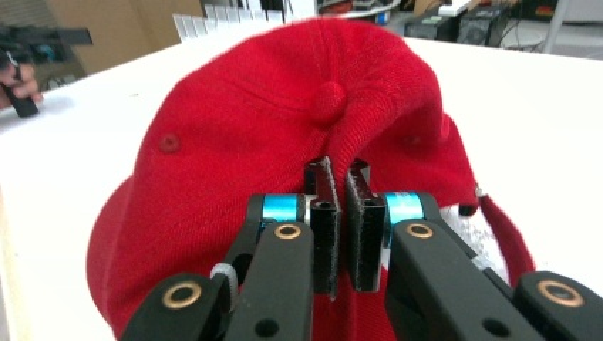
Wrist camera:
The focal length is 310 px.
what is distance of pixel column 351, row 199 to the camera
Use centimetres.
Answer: About 9 cm from the camera.
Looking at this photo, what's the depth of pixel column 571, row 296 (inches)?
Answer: It's about 2 in away.
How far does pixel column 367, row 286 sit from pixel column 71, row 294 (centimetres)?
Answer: About 19 cm.
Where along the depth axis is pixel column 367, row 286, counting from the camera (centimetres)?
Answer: The camera is 9 cm from pixel column 367, row 286.
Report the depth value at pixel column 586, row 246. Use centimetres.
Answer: Looks like 17 cm.
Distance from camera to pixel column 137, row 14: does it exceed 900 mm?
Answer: Yes.
